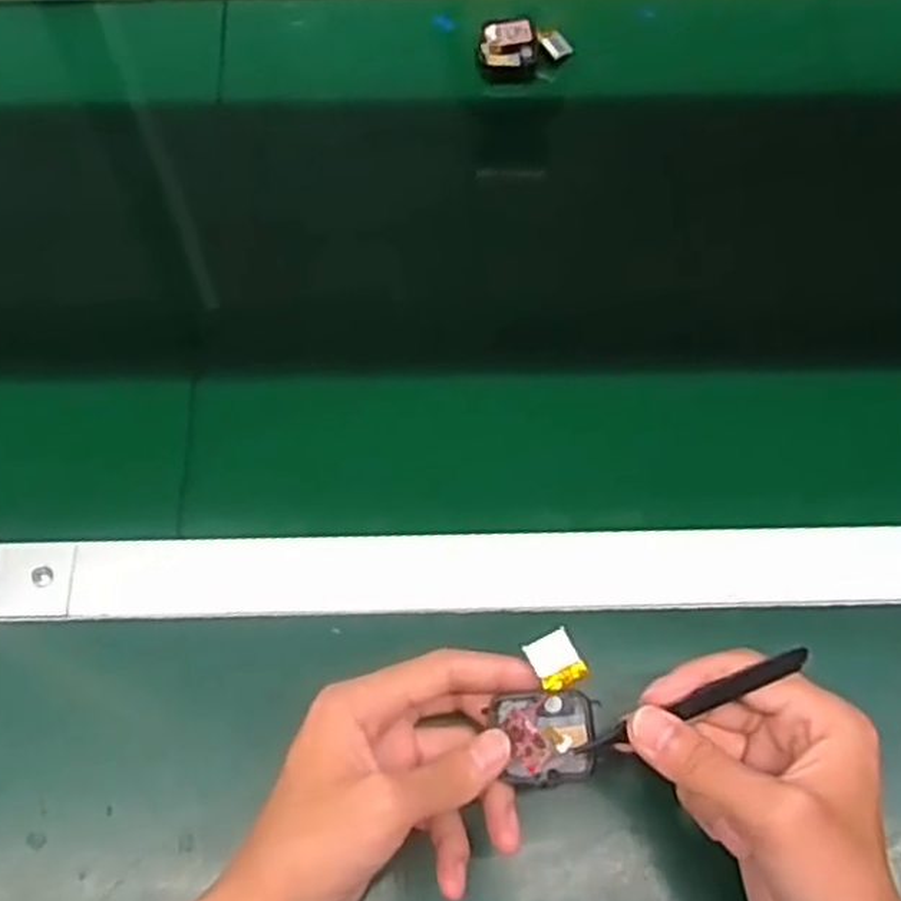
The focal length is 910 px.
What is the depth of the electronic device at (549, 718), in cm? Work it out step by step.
Edges: (551, 631), (551, 785)
Physical size across the view ≈ 6.3 cm
Size in the image = 785 - 631 = 154 px
Depth = focal length · physical size / size in the image = 910 · 6.3 / 154 = 37.2 cm
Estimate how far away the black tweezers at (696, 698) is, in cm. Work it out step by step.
Edges: (586, 752), (809, 654)
Physical size across the view ≈ 10.0 cm
Size in the image = √((809 - 586)² + (752 - 654)²) = 244 px
Depth = focal length · physical size / size in the image = 910 · 10.0 / 244 = 37.3 cm
